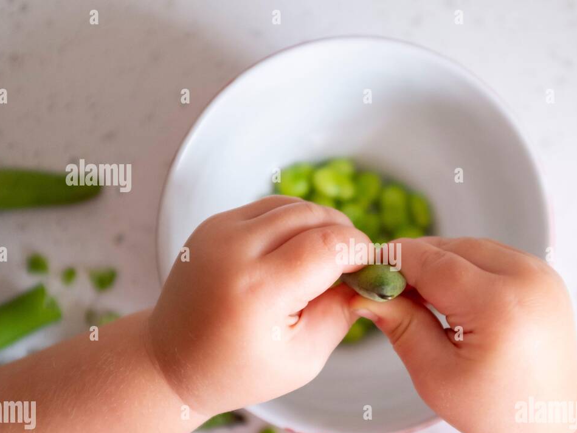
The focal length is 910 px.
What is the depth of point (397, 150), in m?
0.394
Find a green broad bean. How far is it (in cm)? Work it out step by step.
Location: (376, 282)
Opposite edges: (341, 278), (405, 284)
Apparent span = √((405 − 341)² + (284 − 278)²) = 64 px
Physical span ≈ 2.2 cm
Depth = focal length × physical span ÷ apparent span = 910 × 2.2 ÷ 64 = 31.3 cm
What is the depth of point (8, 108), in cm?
40.6
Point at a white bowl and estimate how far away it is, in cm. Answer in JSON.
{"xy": [379, 138], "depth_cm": 39.0}
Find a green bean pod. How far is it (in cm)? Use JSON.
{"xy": [33, 189], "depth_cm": 39.6}
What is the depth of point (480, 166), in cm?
37.3
